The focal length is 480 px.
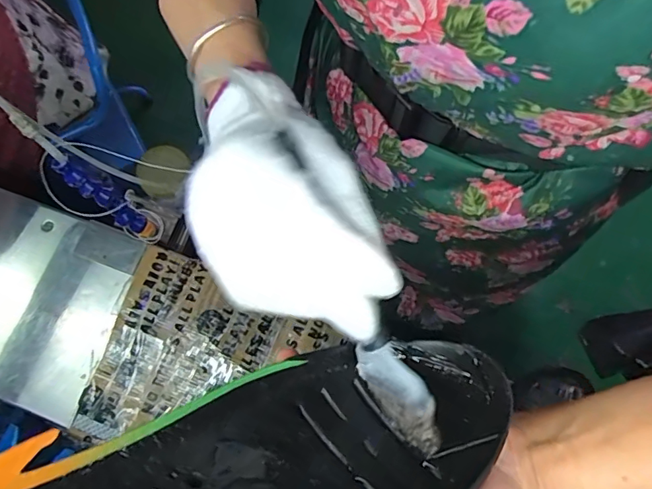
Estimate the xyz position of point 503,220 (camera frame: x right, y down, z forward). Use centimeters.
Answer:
(13.2, -1.8, 36.7)

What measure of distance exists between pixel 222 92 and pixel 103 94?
798 mm

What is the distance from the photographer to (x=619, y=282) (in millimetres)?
1343

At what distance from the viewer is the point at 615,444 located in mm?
236

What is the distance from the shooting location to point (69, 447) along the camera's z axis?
552mm

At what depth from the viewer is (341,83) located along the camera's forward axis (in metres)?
0.380

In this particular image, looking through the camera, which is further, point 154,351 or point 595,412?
point 154,351

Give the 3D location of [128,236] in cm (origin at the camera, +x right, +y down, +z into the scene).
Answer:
(-25.3, -1.0, 59.9)

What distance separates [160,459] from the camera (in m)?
0.192

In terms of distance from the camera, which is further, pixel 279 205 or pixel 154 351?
pixel 154 351

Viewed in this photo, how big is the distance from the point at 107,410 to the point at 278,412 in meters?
0.401

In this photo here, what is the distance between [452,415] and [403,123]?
194mm

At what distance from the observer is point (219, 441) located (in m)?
0.209

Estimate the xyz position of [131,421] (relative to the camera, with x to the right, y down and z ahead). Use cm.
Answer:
(-22.6, 20.5, 54.0)

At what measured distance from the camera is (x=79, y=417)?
0.540 meters

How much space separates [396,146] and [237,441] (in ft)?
0.730

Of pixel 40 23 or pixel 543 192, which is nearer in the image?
pixel 543 192

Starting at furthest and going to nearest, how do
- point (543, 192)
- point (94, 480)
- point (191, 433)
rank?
point (543, 192), point (191, 433), point (94, 480)

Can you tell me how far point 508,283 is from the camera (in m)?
0.524

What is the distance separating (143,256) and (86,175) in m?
0.129

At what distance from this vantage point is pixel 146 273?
590 mm

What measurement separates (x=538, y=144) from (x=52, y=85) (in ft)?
2.870

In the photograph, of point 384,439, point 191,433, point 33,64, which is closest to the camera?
point 191,433
